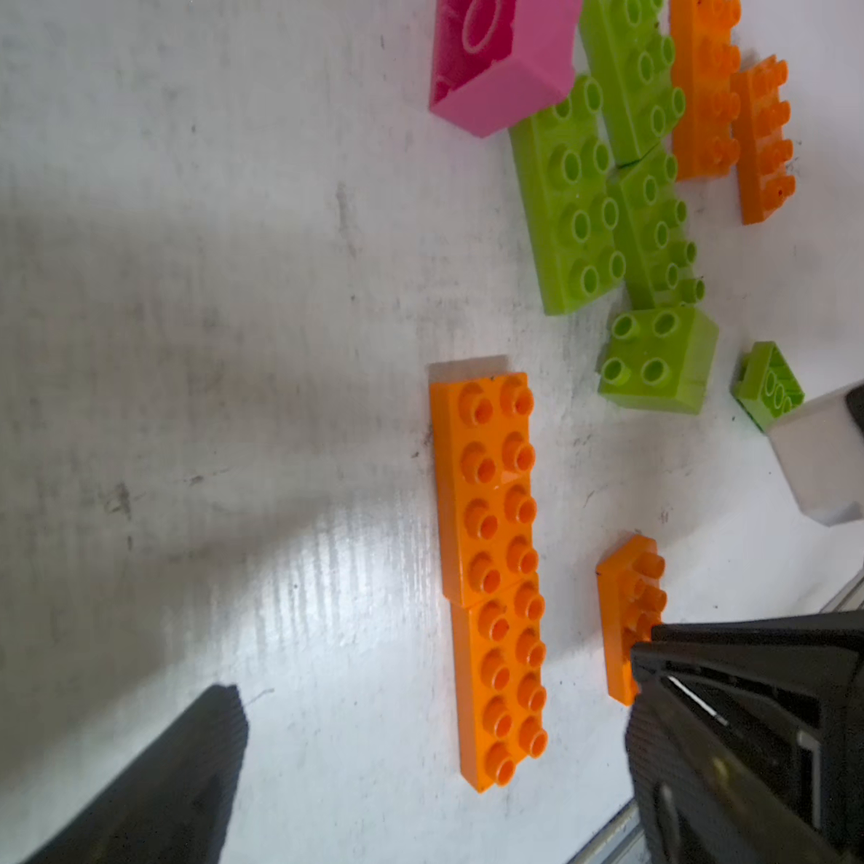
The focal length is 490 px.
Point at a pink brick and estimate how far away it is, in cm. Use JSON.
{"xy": [496, 67], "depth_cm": 11.0}
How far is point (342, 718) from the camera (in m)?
0.134
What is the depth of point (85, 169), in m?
0.087
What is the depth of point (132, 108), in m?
0.091
